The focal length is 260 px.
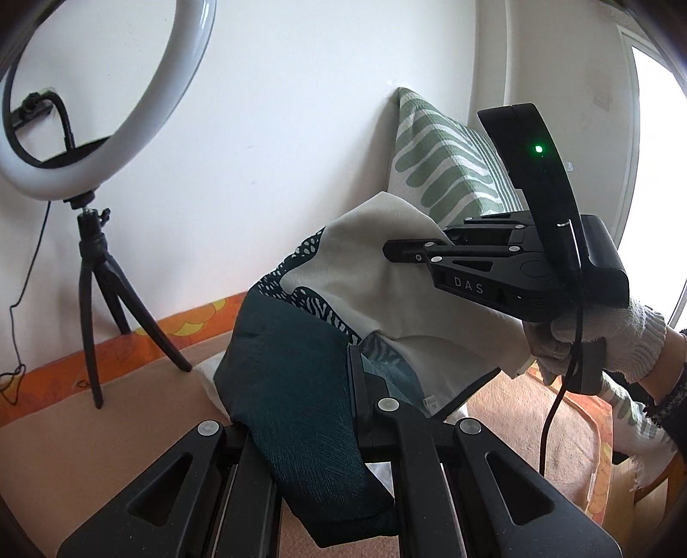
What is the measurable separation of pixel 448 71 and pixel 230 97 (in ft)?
2.27

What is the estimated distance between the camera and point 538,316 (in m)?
0.09

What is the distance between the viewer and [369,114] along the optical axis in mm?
452

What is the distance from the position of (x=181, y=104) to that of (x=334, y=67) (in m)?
0.27

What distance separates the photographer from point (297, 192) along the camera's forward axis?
43.0 centimetres

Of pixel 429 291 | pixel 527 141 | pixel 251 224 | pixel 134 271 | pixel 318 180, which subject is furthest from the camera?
pixel 318 180

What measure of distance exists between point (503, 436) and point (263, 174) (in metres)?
0.48

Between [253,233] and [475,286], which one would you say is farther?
[253,233]

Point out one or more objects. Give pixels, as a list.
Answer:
- cloth (344,274)

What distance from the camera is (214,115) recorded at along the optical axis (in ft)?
0.87

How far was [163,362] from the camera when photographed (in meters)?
0.27

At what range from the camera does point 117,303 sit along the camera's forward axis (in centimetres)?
23.9

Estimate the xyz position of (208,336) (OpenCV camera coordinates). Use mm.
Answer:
(-181, 70, 329)

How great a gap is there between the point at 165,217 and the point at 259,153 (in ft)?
0.54

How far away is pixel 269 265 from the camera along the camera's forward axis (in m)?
0.46

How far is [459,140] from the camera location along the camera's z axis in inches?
20.34

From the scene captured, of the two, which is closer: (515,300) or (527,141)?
(527,141)

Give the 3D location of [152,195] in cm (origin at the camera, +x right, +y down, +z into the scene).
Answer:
(-23.6, -11.3, 25.8)
